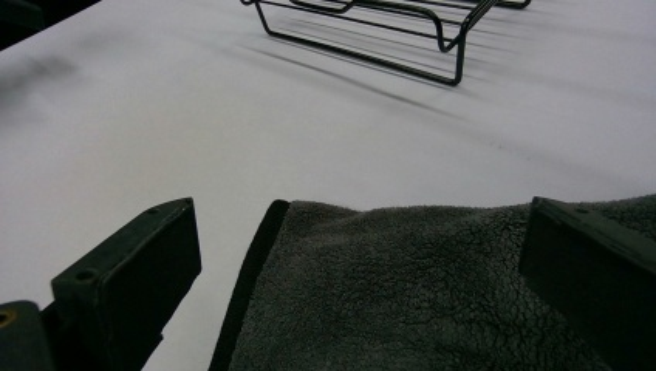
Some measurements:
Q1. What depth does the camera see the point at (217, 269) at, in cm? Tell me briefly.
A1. The point at (217, 269) appears at a camera distance of 17.4cm.

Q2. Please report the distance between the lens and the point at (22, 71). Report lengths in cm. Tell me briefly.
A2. From the lens, the point at (22, 71) is about 41.0cm away.

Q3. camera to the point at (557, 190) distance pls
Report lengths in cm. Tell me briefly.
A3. From the lens, the point at (557, 190) is about 15.9cm away.

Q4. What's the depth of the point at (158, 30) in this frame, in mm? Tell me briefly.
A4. Measured from the camera, the point at (158, 30) is 399mm away.

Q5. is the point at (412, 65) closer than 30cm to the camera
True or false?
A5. True

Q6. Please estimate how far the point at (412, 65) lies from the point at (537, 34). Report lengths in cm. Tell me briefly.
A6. Measured in 3D, the distance from the point at (412, 65) to the point at (537, 34) is 8.9cm.

